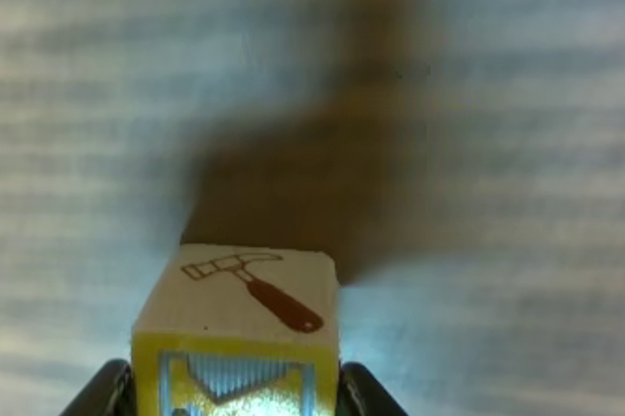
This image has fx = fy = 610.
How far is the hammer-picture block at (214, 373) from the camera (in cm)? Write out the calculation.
True span ≈ 3.0 cm
Opposite edges: (133, 368), (336, 382)
Apparent span = √((336 - 133)² + (382 - 368)²) = 203 px
Depth = focal length · true span / apparent span = 610 · 3.0 / 203 = 9.0 cm
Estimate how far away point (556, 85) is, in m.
0.10
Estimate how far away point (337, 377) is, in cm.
8.6
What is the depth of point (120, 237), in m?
0.12
